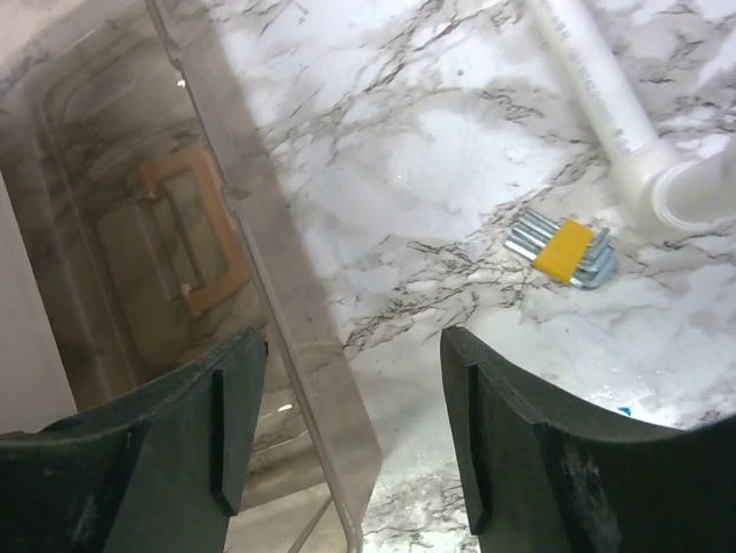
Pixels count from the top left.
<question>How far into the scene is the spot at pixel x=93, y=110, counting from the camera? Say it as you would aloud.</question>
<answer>Thirty-seven centimetres</answer>
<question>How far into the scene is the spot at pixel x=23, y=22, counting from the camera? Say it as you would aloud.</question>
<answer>Thirty-nine centimetres</answer>
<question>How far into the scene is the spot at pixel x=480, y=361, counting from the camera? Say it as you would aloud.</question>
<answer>Eleven centimetres</answer>
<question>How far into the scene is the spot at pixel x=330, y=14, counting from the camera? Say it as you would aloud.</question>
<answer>Thirty-one centimetres</answer>
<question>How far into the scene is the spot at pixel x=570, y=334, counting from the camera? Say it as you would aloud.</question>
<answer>Twenty-six centimetres</answer>
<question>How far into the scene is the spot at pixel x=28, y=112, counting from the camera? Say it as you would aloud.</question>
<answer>Thirty-nine centimetres</answer>
